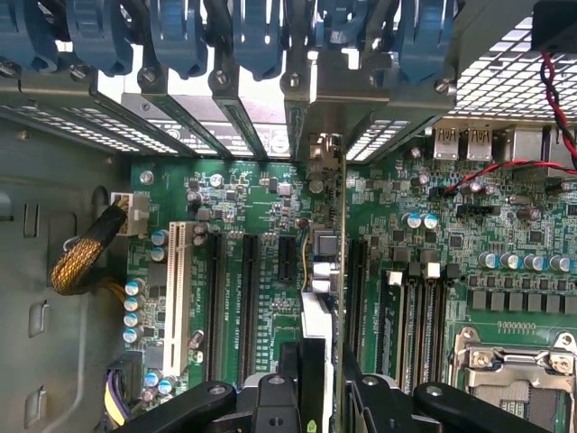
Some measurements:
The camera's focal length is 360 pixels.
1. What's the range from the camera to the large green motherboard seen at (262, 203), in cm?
~20.8 cm
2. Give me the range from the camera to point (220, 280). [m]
~0.209 m
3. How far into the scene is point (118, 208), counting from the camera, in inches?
~6.6 in
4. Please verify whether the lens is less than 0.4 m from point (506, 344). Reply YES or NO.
YES
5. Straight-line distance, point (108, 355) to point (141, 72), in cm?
~17.1 cm
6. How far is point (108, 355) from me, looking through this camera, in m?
~0.203 m
